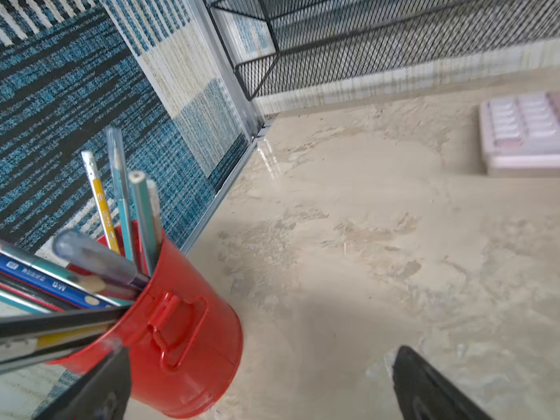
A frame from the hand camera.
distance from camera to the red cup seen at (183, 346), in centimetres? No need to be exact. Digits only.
17

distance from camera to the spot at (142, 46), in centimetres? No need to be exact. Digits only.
36

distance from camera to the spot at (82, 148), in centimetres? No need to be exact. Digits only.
30

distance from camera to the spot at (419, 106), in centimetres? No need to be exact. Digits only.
36

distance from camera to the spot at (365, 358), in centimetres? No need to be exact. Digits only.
19

